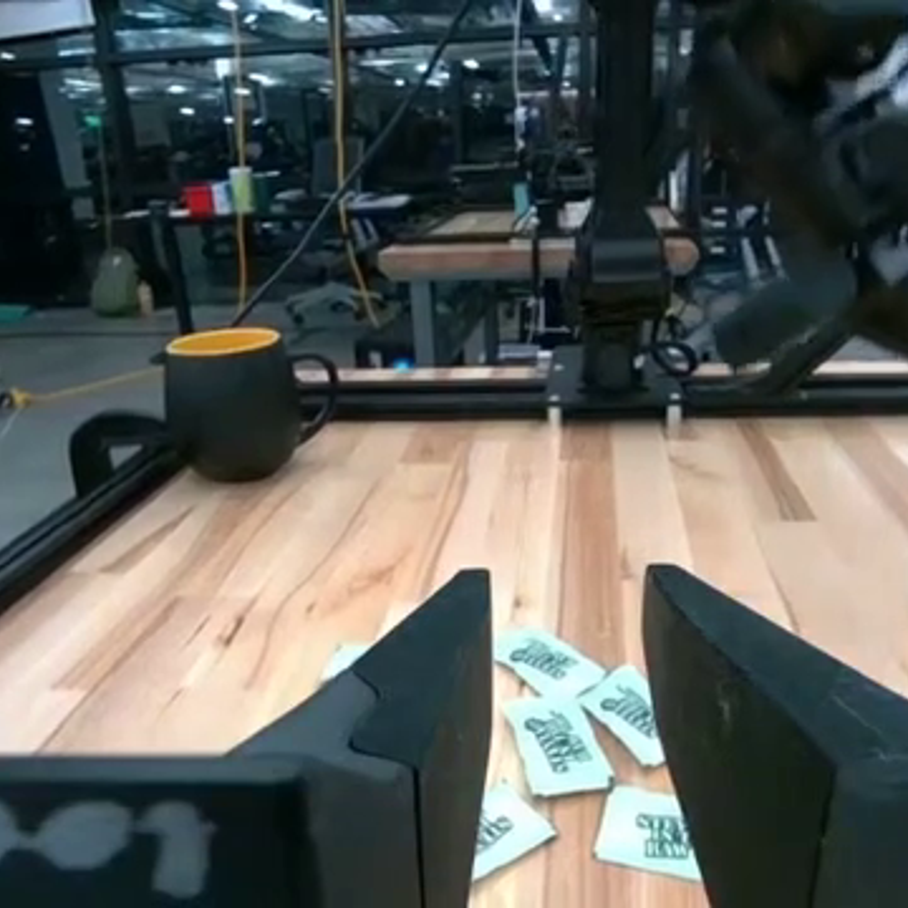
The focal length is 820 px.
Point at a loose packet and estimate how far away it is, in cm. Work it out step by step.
Position in the image: (568, 732)
Edge pixels: (521, 757), (593, 735)
Apparent span = √((593 − 521)² + (757 − 735)²) = 75 px
Real span ≈ 3.3 cm
Depth = focal length × real span / apparent span = 820 × 3.3 / 75 = 36.1 cm
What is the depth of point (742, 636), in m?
0.08
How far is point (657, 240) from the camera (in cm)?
67.3
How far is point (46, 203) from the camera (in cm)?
427.0
